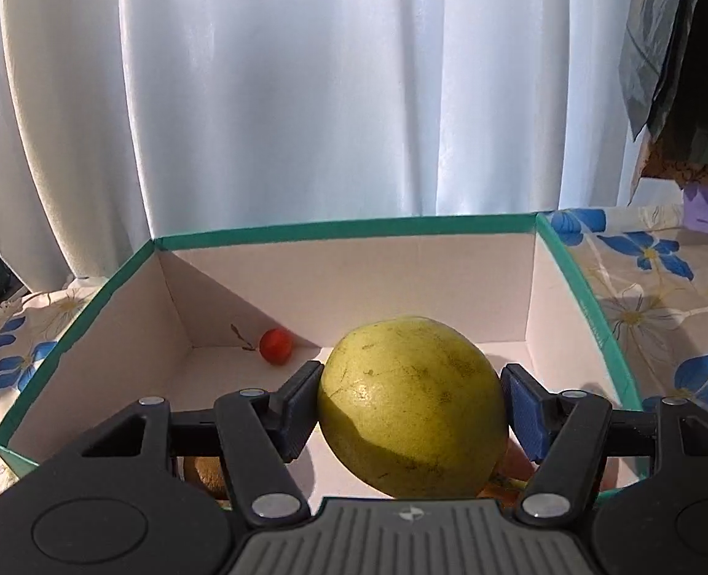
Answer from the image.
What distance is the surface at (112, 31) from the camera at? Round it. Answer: roughly 0.38 m
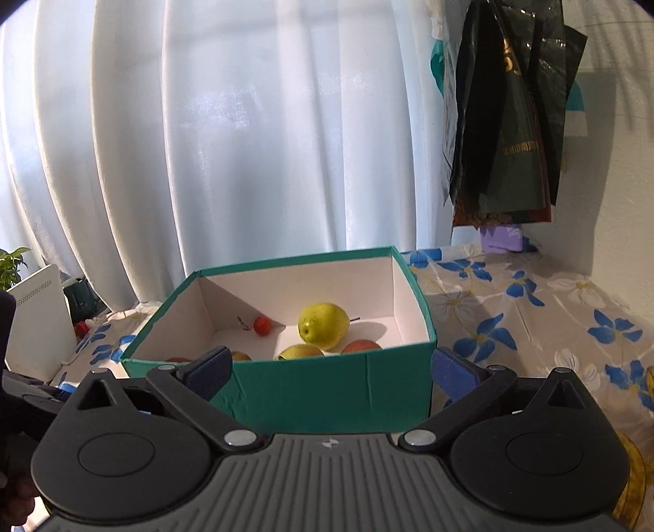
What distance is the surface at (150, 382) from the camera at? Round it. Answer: roughly 0.07 m
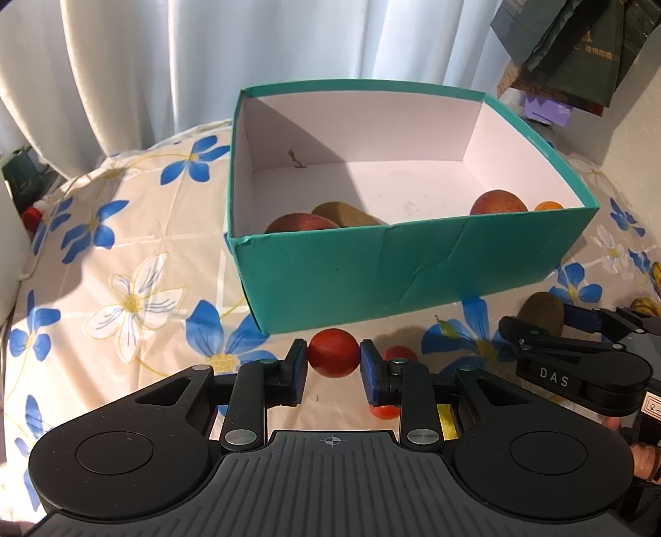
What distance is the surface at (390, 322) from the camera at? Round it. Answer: roughly 0.24 m
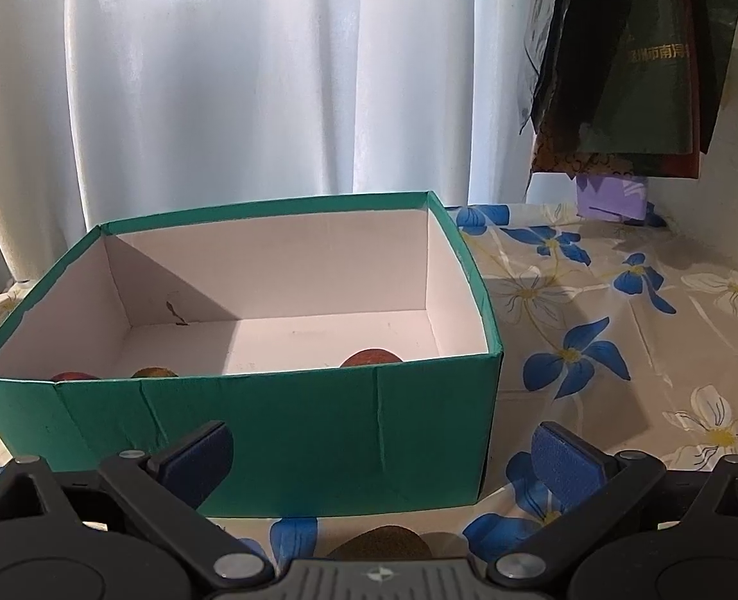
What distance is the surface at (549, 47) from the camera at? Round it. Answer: roughly 0.32 m
